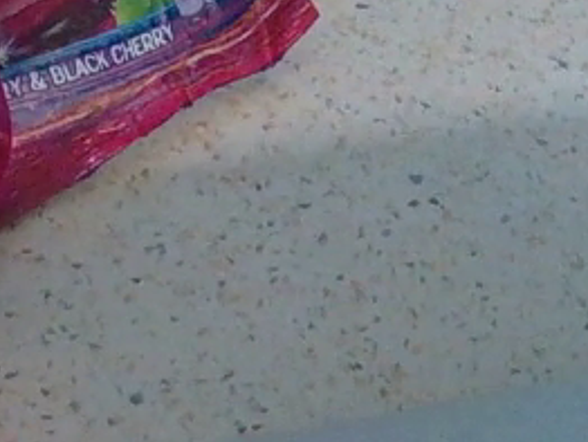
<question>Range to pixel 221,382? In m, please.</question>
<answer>0.225 m</answer>
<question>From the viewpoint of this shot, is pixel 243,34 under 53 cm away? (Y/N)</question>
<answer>Y</answer>
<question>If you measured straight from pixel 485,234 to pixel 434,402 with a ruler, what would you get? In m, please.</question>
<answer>0.059 m</answer>
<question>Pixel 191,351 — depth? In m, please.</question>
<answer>0.227 m</answer>
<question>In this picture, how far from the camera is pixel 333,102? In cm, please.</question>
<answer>28.1 cm</answer>
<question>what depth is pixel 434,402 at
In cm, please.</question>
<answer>23.3 cm</answer>
